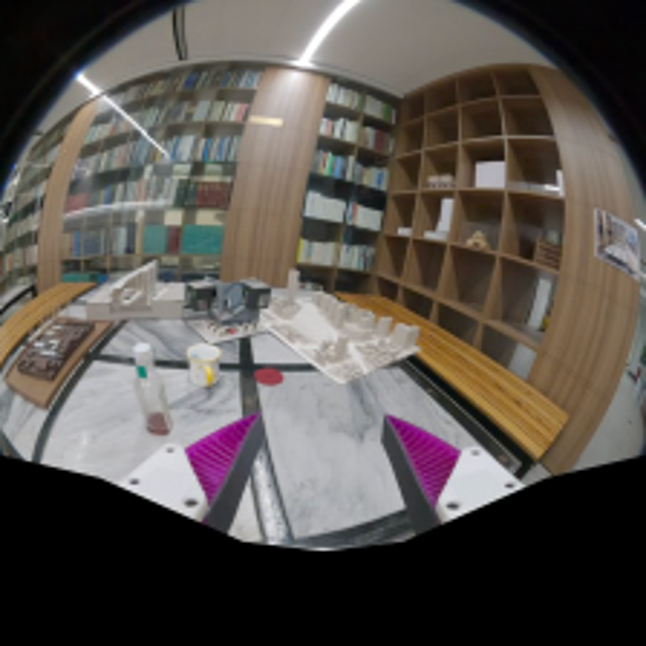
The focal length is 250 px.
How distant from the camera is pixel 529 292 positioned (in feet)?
5.471

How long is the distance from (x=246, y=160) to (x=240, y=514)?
2.641 m

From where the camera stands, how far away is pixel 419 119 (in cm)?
193.1

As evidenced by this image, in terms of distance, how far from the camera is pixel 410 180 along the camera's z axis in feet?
8.417

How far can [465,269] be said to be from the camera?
7.122ft

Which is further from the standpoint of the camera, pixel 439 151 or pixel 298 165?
pixel 298 165

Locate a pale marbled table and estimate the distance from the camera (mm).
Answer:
(318, 434), 551 mm

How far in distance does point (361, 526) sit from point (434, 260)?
258.2 cm

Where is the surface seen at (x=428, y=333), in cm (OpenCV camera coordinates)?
(75.1, 7.8, 170.4)

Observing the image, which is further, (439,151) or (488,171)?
(439,151)

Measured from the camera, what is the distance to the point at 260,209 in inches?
89.02

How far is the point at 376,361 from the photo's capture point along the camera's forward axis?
0.948 meters

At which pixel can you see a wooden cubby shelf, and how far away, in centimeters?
[491,217], 177.1 centimeters

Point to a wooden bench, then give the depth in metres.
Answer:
[477, 382], 1.067 metres

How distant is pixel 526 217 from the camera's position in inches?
53.51

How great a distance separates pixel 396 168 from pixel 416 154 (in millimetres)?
395

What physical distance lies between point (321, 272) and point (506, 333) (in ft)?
7.123

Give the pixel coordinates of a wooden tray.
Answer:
(36, 387)

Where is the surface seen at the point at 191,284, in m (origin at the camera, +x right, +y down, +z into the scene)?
(-0.524, -0.152, 0.902)

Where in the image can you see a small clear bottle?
[151,390]

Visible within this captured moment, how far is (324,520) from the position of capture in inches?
13.00

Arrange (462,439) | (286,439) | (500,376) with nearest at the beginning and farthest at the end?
(286,439) < (462,439) < (500,376)
